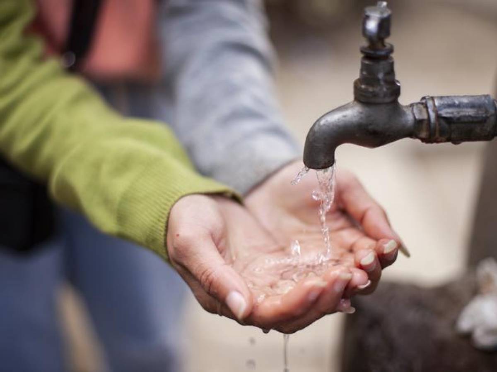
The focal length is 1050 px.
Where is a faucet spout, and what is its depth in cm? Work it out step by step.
Location: (356, 129)
Endpoints: (305, 147), (412, 111)
Span in the image = sqrt((412 - 305)^2 + (147 - 111)^2) = 113 px
Actual span: about 7.8 cm
Distance from the camera = focal length * actual span / span in the image = 1050 * 7.8 / 113 = 72.5 cm
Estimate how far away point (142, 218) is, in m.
0.820
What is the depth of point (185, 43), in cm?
101.5
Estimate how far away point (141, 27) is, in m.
1.021
